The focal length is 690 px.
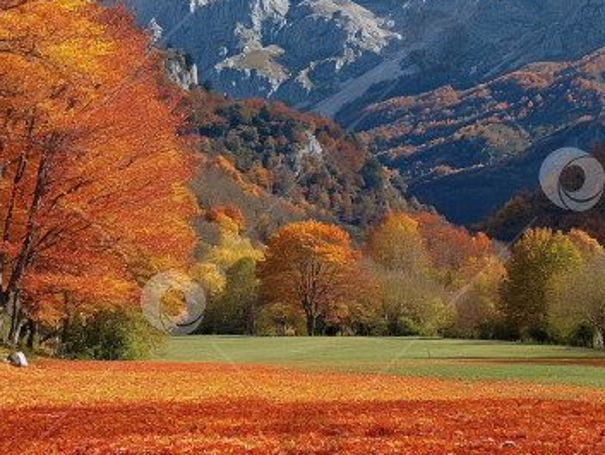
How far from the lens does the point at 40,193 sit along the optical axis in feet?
67.7

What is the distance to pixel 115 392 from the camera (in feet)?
39.1

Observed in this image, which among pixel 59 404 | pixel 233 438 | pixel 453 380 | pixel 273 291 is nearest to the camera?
pixel 233 438

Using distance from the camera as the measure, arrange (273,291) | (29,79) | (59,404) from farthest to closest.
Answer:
(273,291)
(29,79)
(59,404)

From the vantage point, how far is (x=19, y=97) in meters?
13.9

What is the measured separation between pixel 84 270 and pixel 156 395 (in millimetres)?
11545

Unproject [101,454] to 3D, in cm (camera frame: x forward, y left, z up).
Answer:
(556, 163, -182)

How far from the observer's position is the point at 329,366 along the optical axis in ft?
87.6

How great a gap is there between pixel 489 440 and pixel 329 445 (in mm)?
1506

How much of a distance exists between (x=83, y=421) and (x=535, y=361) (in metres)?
27.6

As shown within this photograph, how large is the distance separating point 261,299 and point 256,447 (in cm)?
6102

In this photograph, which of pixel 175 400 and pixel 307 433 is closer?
pixel 307 433

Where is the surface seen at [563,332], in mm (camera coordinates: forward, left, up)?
(50227, -18404, -7364)

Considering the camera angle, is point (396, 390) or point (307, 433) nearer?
point (307, 433)

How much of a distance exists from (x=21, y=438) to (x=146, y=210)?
15.8m

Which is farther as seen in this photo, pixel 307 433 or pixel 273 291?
pixel 273 291

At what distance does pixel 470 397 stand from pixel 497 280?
184ft

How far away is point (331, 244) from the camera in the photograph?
65.5 metres

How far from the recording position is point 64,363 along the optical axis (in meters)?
21.5

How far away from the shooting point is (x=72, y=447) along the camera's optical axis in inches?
232

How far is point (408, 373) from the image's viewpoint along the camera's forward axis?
885 inches

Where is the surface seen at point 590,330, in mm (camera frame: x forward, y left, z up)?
(48129, -19469, -6925)

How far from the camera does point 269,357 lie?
33.9 m
